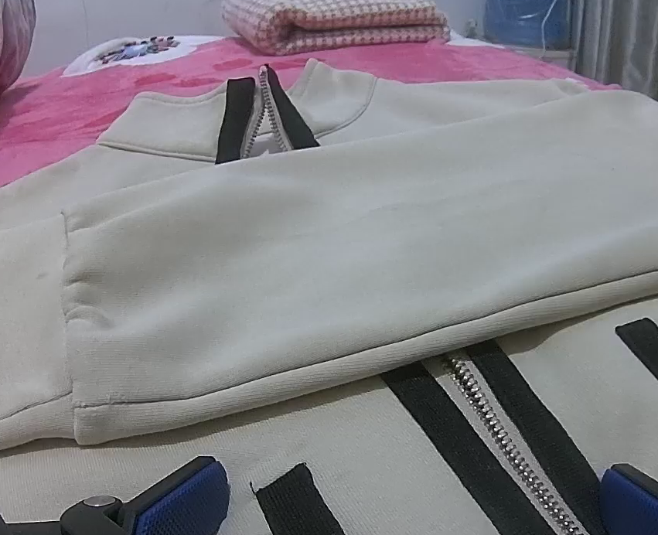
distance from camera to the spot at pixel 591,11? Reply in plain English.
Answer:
The camera is 1405mm from the spot at pixel 591,11.
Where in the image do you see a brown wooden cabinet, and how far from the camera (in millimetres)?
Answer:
I can't answer that: there isn't a brown wooden cabinet in the photo.
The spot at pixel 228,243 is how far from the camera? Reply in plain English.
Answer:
I'd estimate 227mm.
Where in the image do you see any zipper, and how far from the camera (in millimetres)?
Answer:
528,484, 139mm
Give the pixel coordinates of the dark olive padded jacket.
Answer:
I don't see a dark olive padded jacket.
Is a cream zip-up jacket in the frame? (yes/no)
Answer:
yes
